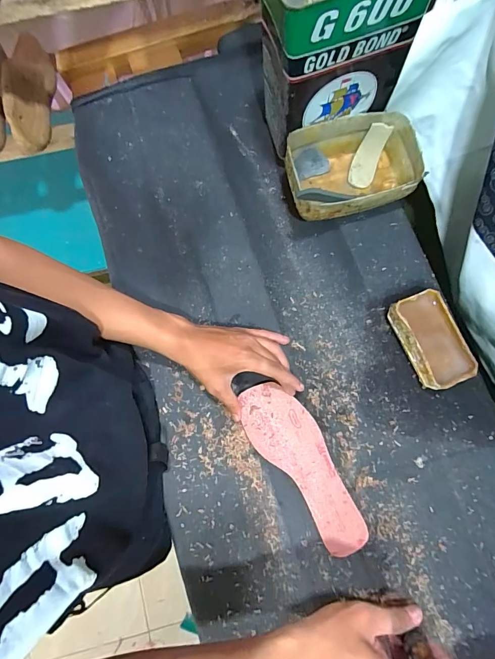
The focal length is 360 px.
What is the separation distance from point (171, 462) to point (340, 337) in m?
0.298

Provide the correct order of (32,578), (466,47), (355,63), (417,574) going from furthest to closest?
(466,47)
(417,574)
(355,63)
(32,578)

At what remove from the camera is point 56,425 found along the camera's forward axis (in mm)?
277

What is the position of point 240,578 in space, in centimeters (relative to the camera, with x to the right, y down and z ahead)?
(-0.9, 31.6, 45.4)

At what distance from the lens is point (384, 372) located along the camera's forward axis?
1.681 feet

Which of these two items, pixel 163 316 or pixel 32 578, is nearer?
pixel 32 578

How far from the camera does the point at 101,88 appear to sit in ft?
2.041

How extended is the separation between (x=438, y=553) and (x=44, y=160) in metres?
1.065

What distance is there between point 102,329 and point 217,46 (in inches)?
21.98

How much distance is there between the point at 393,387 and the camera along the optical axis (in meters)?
0.506

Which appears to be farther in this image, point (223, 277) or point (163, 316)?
point (223, 277)

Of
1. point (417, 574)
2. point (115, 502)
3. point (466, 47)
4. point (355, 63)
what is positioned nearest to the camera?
point (115, 502)

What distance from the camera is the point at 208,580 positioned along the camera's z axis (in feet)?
1.484

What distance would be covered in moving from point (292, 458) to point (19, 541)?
0.325 metres

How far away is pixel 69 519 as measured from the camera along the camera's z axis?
269mm

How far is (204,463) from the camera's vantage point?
0.482 metres

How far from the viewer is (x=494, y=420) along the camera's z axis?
1.592ft

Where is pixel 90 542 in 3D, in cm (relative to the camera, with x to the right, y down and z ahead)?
(-12.6, 17.1, 28.6)

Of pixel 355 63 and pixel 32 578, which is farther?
pixel 355 63

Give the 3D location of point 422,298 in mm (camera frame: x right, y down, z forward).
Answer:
(239, -42, 487)

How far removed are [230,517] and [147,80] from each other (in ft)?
2.293

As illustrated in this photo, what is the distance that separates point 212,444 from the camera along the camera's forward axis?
48.7 cm

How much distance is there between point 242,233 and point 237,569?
0.466m
